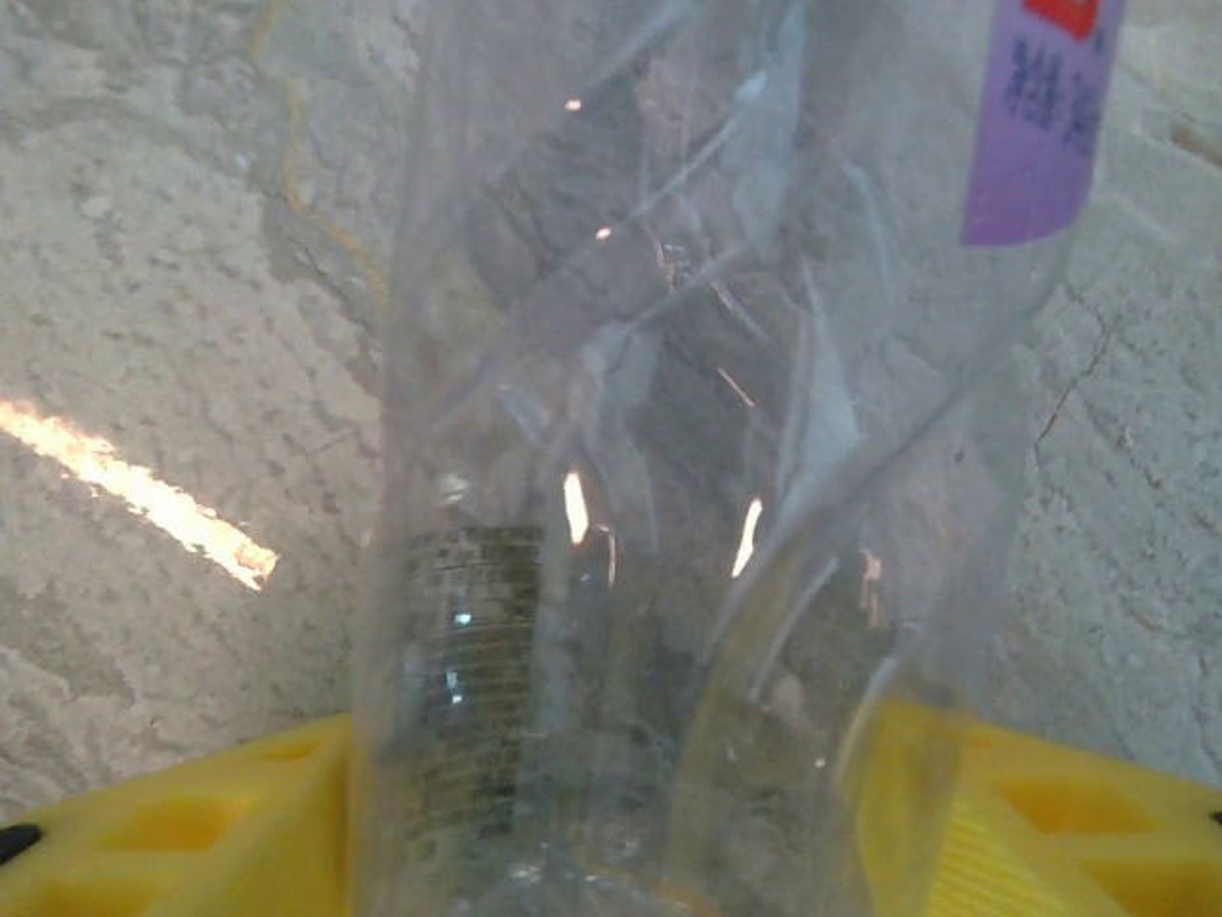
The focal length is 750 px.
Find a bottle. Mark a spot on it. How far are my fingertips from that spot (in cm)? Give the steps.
Where the fingertips would meet: at (622, 741), depth ≈ 9.3 cm
Bottle: at (728, 249), depth ≈ 9.4 cm
Forward = object depth − fingertip depth = 9.4 − 9.3 = 0.1 cm
Right of the fingertips ≈ 1.3 cm
Down from the fingertips ≈ -6.2 cm
Straight-line distance = √(forward² + right² + down²) = √(0.1² + 1.3² + (-6.2)²) = 6.3 cm
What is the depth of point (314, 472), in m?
0.091
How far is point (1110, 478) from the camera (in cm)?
10.4
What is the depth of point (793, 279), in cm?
9.5
